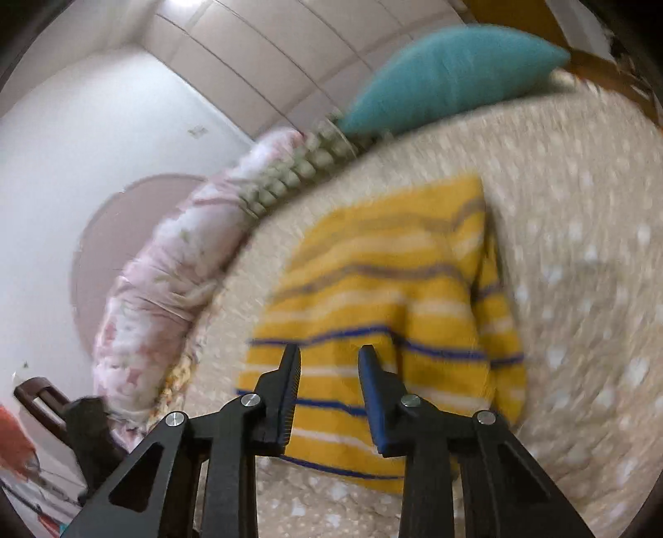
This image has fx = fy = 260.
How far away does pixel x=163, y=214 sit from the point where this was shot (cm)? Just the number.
135.1

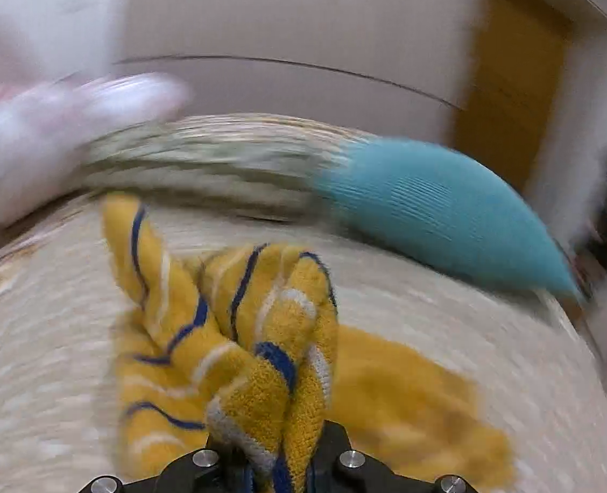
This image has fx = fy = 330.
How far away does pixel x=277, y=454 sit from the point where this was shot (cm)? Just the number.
7.4

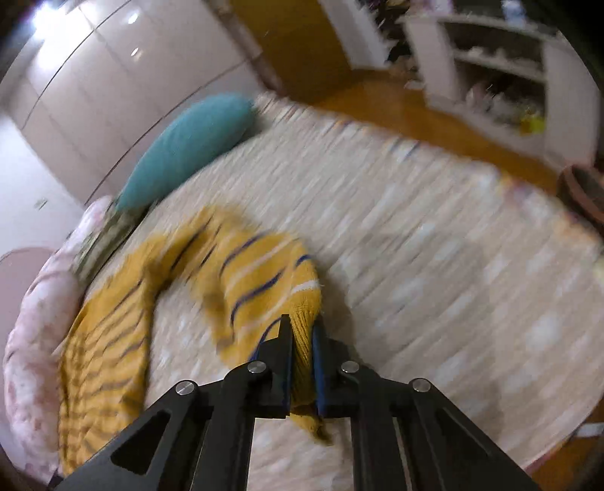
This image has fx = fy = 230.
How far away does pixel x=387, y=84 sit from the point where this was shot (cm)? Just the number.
178.2

